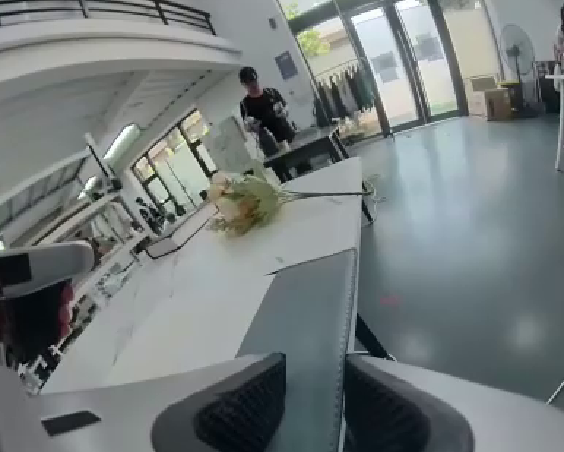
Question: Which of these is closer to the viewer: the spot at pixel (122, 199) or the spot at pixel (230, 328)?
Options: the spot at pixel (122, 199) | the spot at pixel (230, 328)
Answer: the spot at pixel (230, 328)

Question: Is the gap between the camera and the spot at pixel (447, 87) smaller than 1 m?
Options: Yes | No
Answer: No

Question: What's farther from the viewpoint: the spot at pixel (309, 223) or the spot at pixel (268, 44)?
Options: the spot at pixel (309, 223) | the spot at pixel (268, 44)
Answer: the spot at pixel (268, 44)

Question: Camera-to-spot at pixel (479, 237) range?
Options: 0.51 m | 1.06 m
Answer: 1.06 m

